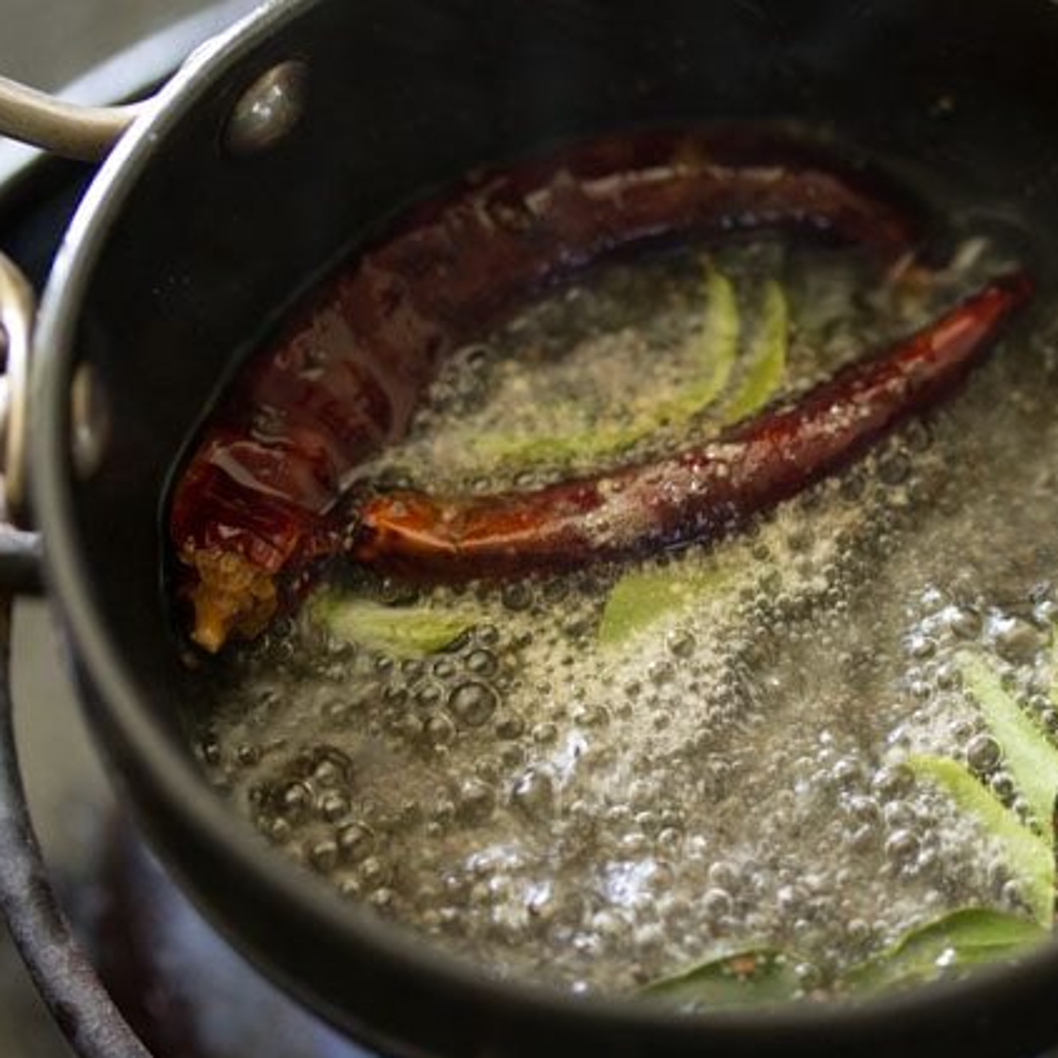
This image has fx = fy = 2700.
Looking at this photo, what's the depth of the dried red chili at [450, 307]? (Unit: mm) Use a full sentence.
Relative to the camera, the dried red chili at [450, 307] sits at a depth of 248 millimetres.
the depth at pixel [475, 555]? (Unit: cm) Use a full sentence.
Seen from the camera, pixel [475, 555] lies at a depth of 22.7 centimetres.
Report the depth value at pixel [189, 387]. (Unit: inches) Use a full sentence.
From the lens, pixel [189, 387] is about 9.3 inches away.
